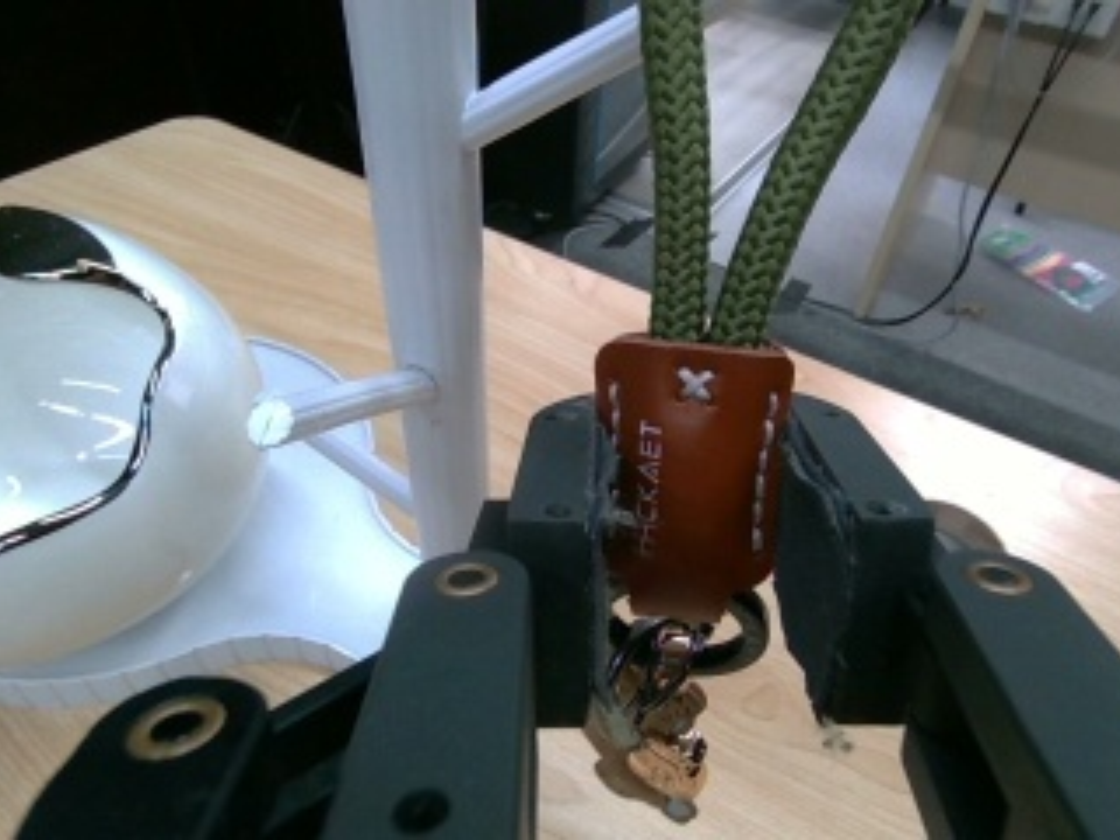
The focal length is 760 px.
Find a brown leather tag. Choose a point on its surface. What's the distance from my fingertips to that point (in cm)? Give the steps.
Where the fingertips would meet: pixel (684, 477), depth ~ 11.2 cm
Brown leather tag: pixel (691, 397), depth ~ 9.1 cm
Forward = object depth - fingertip depth = 9.1 - 11.2 = -2.1 cm
Right of the fingertips ~ -0.1 cm
Down from the fingertips ~ -1.1 cm
Straight-line distance = sqrt(forward**2 + right**2 + down**2) = sqrt((-2.1)**2 + (-0.1)**2 + (-1.1)**2) = 2.4 cm
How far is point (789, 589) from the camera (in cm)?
9.2
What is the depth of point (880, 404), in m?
0.37
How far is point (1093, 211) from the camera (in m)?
1.23
